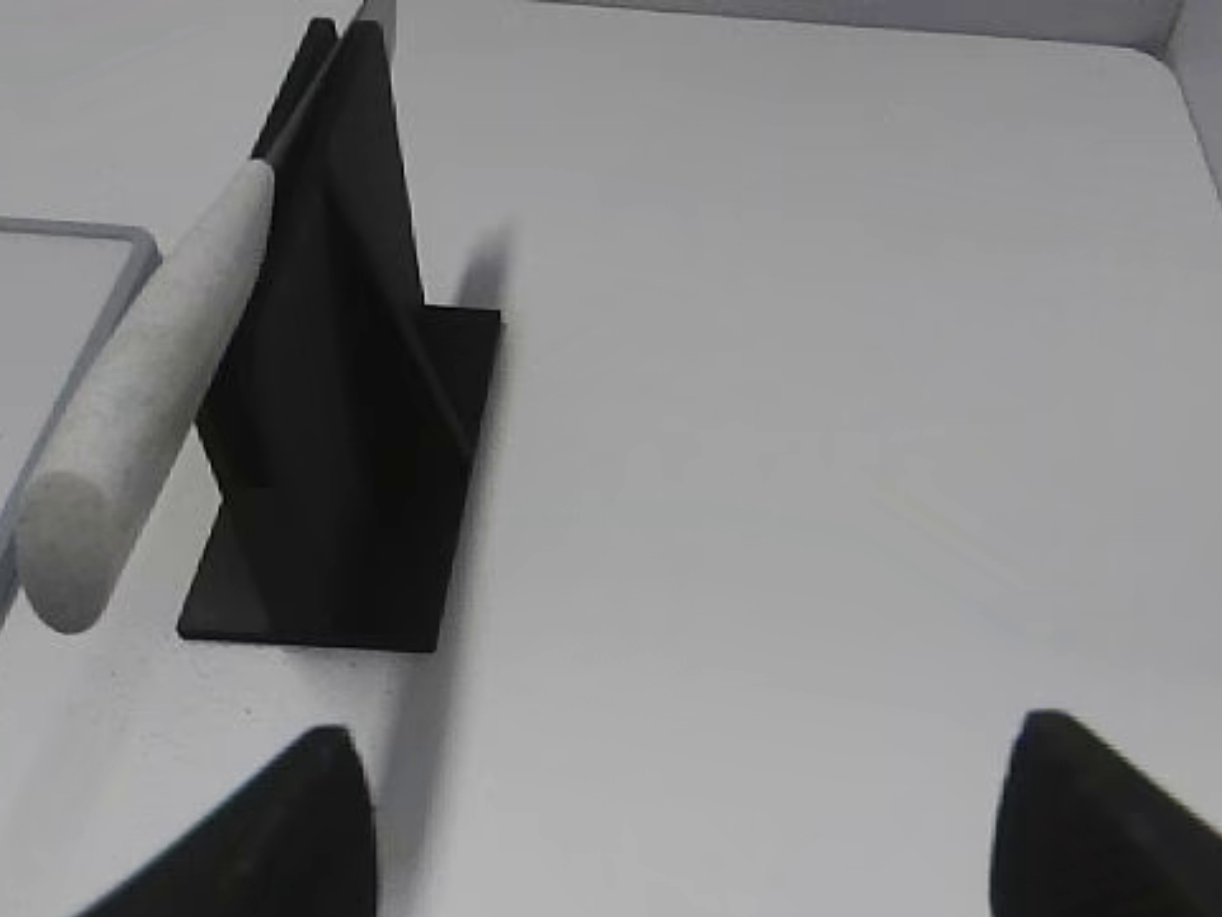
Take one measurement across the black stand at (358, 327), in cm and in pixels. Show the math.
Actual size ≈ 16.7 cm
Edges: (296, 643), (395, 140)
Size in the image = √((395 − 296)² + (643 − 140)²) = 513 px
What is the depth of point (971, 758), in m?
0.372
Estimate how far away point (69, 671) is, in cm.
37.3
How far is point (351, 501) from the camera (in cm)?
37.9
